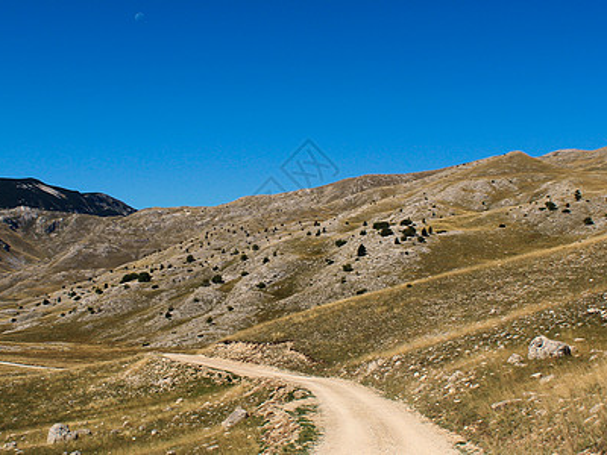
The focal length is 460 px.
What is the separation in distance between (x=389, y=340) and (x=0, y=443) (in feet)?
113

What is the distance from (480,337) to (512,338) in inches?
125

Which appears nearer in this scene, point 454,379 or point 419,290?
point 454,379

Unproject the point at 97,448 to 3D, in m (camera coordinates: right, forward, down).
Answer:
(-11.70, 24.88, 12.53)

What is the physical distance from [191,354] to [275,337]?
16883 millimetres

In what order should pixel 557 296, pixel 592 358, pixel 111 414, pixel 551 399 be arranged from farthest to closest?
pixel 557 296
pixel 111 414
pixel 592 358
pixel 551 399

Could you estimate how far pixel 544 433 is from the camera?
708 inches

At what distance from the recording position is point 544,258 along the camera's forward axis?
59.8m

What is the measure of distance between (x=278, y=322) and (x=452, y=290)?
24868 mm

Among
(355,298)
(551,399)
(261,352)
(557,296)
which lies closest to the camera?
(551,399)

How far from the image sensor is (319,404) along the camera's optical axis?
92.8 feet

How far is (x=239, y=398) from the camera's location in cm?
3113

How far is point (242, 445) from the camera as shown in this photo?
2196cm

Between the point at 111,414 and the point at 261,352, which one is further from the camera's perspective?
the point at 261,352

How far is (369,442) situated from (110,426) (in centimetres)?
1750

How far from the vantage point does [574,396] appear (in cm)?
1974

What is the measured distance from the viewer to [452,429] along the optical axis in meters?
22.4

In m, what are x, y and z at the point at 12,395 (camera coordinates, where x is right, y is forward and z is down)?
(-25.59, 37.75, 14.77)

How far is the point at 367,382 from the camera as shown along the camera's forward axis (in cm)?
3732

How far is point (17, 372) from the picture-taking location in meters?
57.5

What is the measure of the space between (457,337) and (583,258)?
2525 centimetres

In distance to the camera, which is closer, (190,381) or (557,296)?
(190,381)

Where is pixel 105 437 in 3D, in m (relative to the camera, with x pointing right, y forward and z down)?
(-11.92, 26.37, 12.61)
